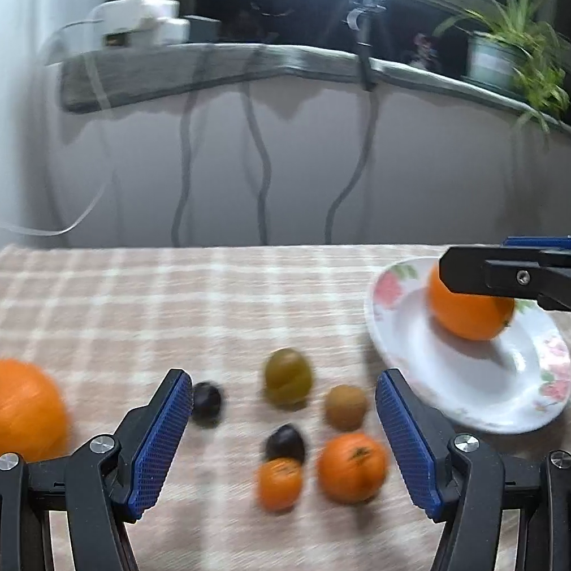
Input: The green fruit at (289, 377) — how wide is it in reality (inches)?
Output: 1.2in
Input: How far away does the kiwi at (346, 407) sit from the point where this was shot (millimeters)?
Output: 188mm
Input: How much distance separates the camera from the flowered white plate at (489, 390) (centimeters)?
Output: 21.3cm
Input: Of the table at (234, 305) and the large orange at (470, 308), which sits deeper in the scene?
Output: the table
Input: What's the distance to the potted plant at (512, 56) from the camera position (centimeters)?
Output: 42.2cm
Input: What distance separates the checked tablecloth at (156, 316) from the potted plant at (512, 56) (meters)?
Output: 0.690m
